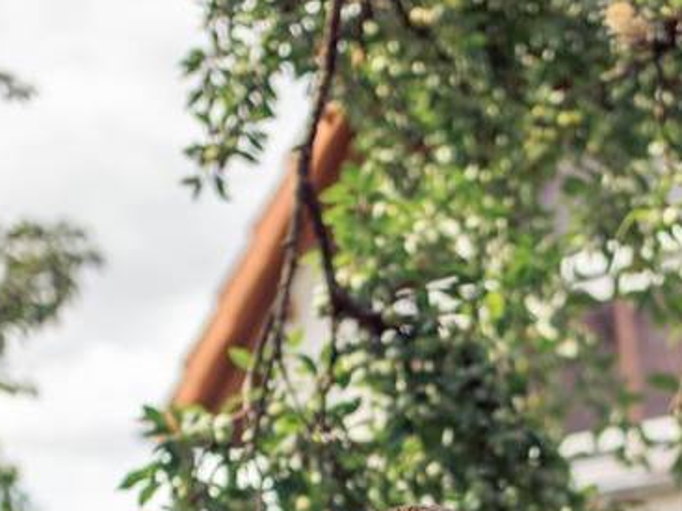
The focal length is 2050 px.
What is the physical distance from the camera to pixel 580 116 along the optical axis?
6.40 metres

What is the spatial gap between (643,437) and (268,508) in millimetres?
1871

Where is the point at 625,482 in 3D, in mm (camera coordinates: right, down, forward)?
(1586, 1267, 11426)

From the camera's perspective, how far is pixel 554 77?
6329 mm

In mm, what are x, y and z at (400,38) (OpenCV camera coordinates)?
(181, -664, 6255)

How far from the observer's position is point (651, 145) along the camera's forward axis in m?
6.48

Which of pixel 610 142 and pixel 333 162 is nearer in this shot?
pixel 610 142

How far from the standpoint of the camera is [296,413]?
5.45 m

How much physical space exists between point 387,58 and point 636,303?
109cm

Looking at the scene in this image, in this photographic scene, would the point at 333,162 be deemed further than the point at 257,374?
Yes

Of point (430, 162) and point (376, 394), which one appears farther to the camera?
point (430, 162)

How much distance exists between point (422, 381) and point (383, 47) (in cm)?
130

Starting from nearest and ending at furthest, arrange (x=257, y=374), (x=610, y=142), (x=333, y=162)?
1. (x=257, y=374)
2. (x=610, y=142)
3. (x=333, y=162)

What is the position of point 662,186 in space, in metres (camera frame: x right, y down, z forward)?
(0.98, -0.21, 6.22)

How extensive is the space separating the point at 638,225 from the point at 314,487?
5.01 ft

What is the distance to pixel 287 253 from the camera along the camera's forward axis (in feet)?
17.7

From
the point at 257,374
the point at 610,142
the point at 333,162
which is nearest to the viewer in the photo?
the point at 257,374

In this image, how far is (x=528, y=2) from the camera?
6172 millimetres

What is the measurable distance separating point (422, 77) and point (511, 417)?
4.32ft

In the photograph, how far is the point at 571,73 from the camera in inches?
248

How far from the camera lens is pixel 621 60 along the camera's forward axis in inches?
244

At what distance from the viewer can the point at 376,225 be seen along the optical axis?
626 centimetres

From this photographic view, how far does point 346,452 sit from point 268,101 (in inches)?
41.4
